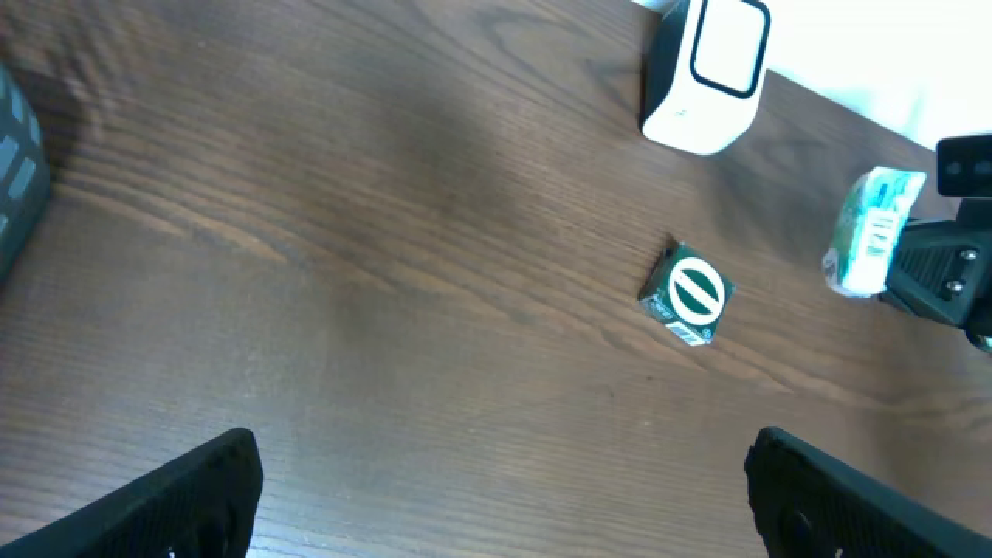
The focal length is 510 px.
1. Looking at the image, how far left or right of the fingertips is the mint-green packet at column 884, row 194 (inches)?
9 inches to the right
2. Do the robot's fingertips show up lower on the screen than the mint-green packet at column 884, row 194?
yes
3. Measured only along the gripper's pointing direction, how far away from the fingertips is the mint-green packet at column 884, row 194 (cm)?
21 centimeters
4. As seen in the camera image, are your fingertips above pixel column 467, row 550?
yes
